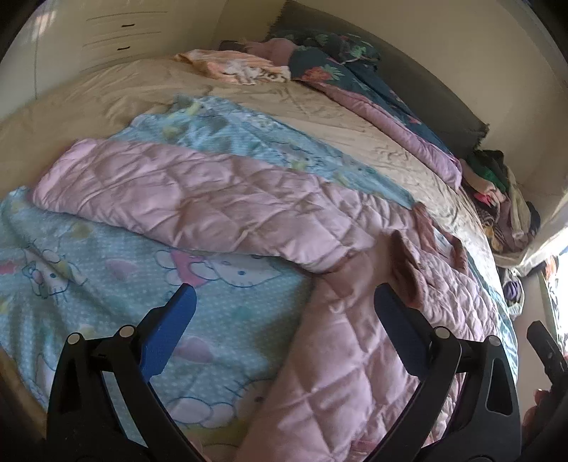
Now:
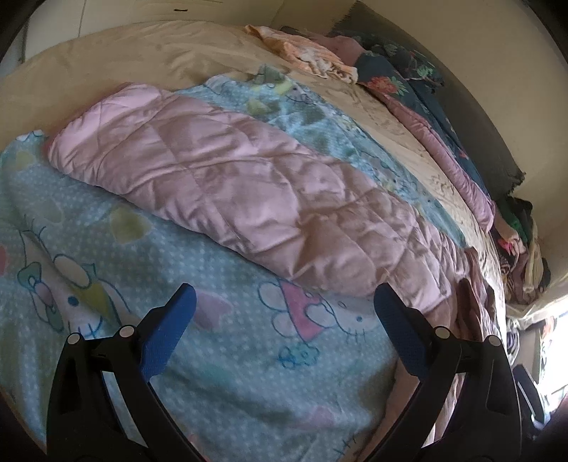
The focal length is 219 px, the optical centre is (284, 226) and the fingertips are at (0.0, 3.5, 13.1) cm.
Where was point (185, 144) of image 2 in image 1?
[108, 174]
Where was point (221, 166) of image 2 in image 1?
[126, 183]
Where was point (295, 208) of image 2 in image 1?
[176, 198]
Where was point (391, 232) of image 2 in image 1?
[270, 199]
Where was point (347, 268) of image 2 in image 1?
[209, 230]
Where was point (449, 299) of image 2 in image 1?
[368, 251]
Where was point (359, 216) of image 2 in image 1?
[231, 192]
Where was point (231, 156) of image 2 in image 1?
[135, 175]
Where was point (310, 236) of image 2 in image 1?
[184, 213]
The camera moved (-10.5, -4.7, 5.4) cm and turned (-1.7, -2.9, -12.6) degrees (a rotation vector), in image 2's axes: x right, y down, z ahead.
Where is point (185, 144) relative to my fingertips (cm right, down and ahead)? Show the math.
Match in image 1: (108, 174)
Lens distortion: too large to triangulate
Depth by eye ≈ 14.4 cm
Right of the camera ≈ -7.4 cm
Down from the camera ≈ -6.1 cm
Offset = (right, down, depth) - fingertips = (-7.4, -6.1, 14.4) - (0.0, 3.5, 13.1) = (-7.4, -9.6, 1.3) cm
Would closing now pinch that exact spot? no
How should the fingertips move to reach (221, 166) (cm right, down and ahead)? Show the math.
Match in image 1: (126, 183)
Lens distortion: too large to triangulate
Depth by eye ≈ 14.6 cm
Right of the camera ≈ -4.4 cm
Down from the camera ≈ -4.2 cm
Offset = (right, down, depth) - fingertips = (-4.4, -4.2, 14.6) - (0.0, 3.5, 13.1) = (-4.4, -7.7, 1.5) cm
Would closing now pinch that exact spot? no
